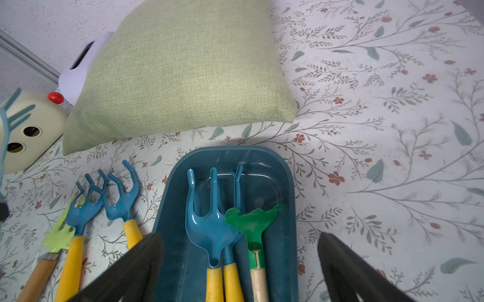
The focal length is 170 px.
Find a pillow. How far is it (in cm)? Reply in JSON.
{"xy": [185, 69], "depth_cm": 23.9}
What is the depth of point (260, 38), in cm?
25.3
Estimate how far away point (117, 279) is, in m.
0.063
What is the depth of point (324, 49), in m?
0.340
